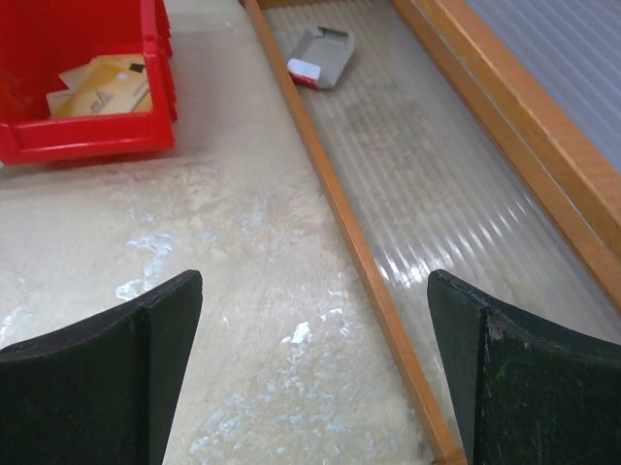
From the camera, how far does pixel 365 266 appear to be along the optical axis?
0.813 feet

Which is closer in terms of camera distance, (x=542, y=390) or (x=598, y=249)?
(x=542, y=390)

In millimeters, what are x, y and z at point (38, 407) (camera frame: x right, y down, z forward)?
(-46, 28, 63)

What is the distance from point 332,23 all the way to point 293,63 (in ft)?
0.368

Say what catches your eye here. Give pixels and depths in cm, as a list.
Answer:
- small grey box (320, 56): 38.6 cm

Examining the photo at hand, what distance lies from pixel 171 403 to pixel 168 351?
0.017 metres

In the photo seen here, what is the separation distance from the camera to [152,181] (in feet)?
0.996

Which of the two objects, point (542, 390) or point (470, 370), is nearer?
point (542, 390)

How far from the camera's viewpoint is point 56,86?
335 millimetres

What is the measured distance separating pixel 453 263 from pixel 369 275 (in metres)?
0.082

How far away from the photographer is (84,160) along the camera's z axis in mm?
309

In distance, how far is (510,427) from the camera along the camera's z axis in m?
0.087

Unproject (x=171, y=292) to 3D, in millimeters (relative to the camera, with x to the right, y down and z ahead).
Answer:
(-46, 17, 119)

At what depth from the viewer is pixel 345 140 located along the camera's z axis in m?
0.344

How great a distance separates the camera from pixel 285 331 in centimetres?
25.2

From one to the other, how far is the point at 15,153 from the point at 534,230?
397 mm

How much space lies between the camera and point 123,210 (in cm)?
28.8
